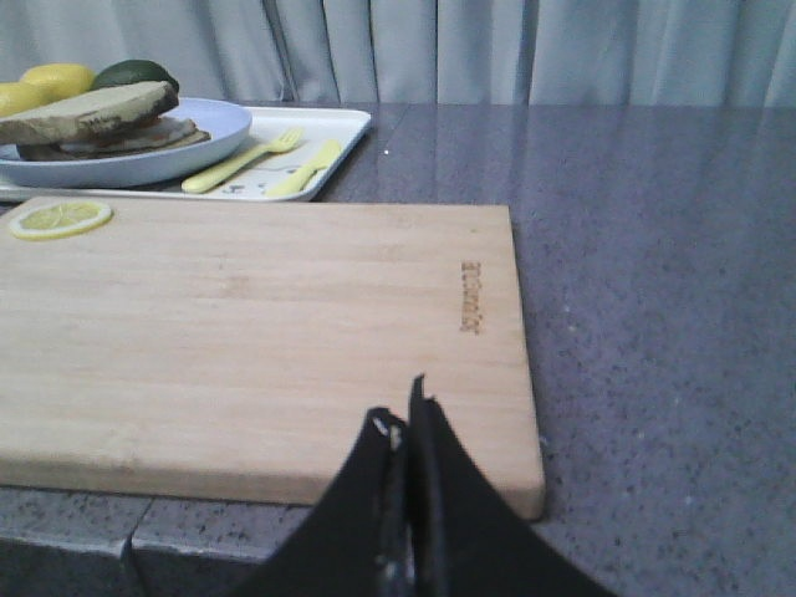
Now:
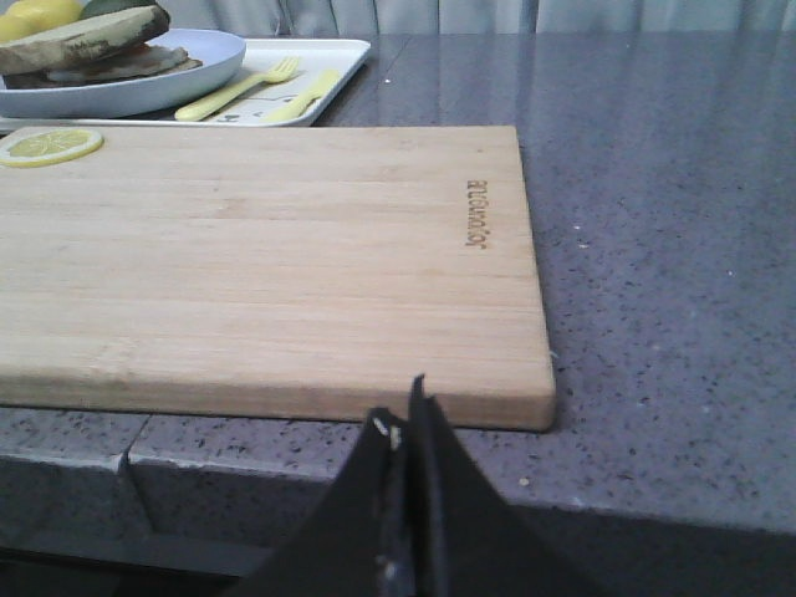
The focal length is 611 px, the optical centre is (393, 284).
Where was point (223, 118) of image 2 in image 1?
[228, 189]
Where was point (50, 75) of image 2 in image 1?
[63, 146]
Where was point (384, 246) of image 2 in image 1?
[382, 328]
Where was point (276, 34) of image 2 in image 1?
[281, 99]
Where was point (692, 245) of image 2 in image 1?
[676, 329]
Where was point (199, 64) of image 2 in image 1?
[207, 136]
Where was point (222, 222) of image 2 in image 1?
[226, 300]
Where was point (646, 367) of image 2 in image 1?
[632, 455]
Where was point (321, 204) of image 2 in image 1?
[322, 283]
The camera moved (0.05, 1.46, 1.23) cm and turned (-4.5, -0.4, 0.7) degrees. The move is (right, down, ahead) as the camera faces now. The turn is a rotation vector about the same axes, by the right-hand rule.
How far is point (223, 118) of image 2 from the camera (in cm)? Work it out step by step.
Match in image 1: (228, 189)
Lens distortion: small
Without the rotation = (228, 189) rotated by (4.5, 0.4, -0.7) degrees = (229, 141)
Disparity in y = 141 − 118 = 23 px
Pixels from centre = 141 − 284 = -143 px
Depth = (focal length × move down − pixels from centre × move ahead) / disparity = (611 × 1.46 − (-143) × 1.23) / 23 = (892.06 − (-175.89)) / 23 = 1067.95 / 23 = 46.4 cm
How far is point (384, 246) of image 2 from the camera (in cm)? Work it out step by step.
Match in image 1: (382, 328)
Lens distortion: small
Without the rotation = (382, 328) rotated by (4.5, 0.4, -0.7) degrees = (387, 280)
Disparity in y = 280 − 246 = 34 px
Pixels from centre = 280 − 284 = -4 px
Depth = (focal length × move down − pixels from centre × move ahead) / disparity = (611 × 1.46 − (-4) × 1.23) / 34 = (892.06 − (-4.92)) / 34 = 896.98 / 34 = 26.4 cm
